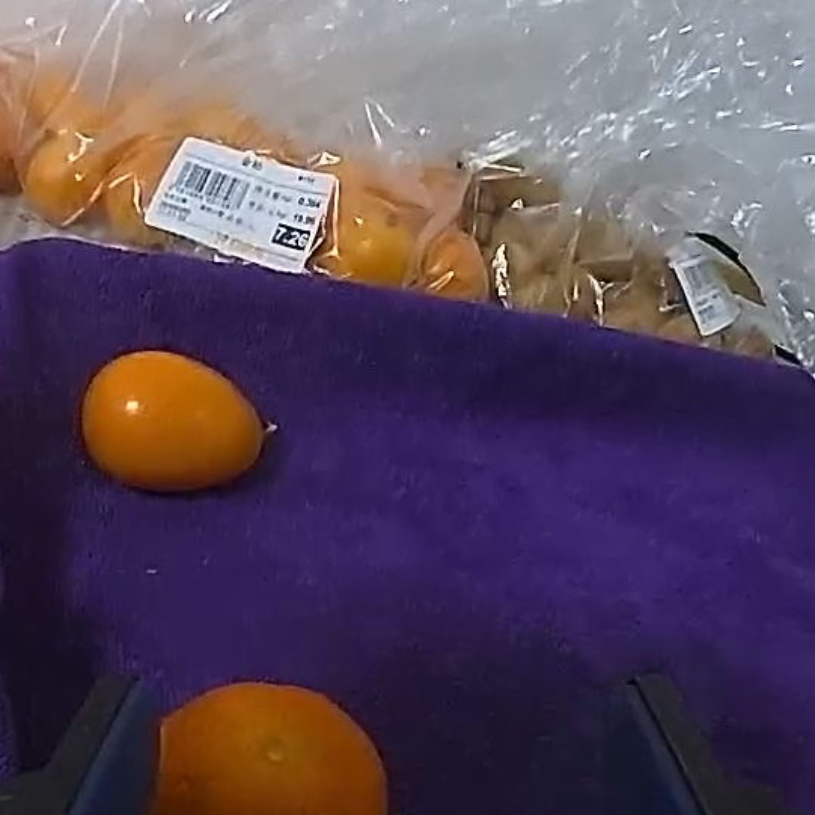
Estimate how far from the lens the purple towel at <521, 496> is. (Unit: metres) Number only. 0.257
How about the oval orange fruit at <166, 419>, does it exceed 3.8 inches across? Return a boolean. False
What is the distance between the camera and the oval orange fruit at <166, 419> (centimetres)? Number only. 20.2
